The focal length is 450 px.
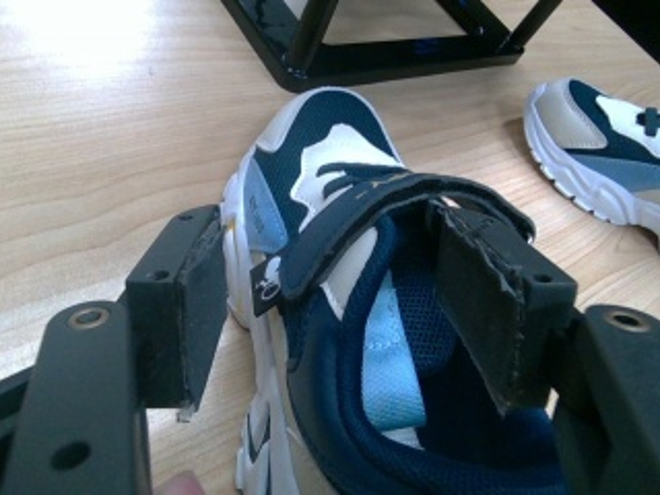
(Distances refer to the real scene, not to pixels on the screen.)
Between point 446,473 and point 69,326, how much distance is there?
0.076 m

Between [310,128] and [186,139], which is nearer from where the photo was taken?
[310,128]

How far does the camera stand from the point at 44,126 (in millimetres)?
201

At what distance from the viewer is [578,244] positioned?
31.8 centimetres

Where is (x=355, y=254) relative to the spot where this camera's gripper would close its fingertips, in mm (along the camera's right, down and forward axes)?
(4, -6, 1)

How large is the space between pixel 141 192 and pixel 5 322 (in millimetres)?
78

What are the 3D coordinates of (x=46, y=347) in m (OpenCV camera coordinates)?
(-0.042, 0.015, 0.064)

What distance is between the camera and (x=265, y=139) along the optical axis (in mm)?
203

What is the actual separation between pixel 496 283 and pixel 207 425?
0.415 feet

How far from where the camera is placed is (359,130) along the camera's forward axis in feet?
0.705

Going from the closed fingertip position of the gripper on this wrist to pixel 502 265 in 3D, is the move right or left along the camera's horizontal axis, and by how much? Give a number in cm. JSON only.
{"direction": "right", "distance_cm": 2.9}

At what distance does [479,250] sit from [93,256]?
15.6 cm

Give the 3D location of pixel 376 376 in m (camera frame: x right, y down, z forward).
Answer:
(0.014, 0.039, 0.135)

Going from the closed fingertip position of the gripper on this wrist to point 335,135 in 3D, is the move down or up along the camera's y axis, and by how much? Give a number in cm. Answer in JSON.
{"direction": "up", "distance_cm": 5.8}

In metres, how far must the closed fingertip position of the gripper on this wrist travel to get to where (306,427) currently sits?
0.041

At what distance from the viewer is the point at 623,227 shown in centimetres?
35.2

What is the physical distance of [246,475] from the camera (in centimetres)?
15.5

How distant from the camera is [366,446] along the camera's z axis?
9.2 centimetres

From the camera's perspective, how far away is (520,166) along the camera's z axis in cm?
34.1

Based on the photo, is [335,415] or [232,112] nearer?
[335,415]

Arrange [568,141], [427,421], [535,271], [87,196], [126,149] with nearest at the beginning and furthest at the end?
[535,271]
[427,421]
[87,196]
[126,149]
[568,141]

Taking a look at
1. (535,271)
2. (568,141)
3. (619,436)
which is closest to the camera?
(619,436)

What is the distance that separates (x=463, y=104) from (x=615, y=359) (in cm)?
32.1

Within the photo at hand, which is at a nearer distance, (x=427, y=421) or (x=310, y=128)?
(x=427, y=421)

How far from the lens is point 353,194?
128 mm

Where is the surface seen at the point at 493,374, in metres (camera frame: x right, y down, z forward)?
(0.031, 0.024, 0.087)

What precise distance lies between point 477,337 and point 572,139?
0.967 feet
